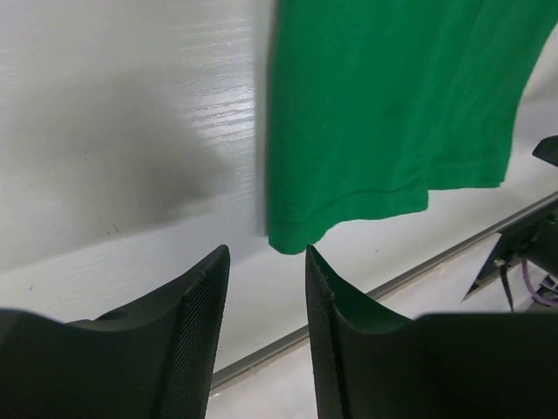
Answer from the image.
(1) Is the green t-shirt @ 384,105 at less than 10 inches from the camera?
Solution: yes
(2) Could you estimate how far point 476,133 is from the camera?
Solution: I'd estimate 9.4 inches.
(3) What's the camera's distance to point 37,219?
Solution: Its depth is about 4.9 inches.
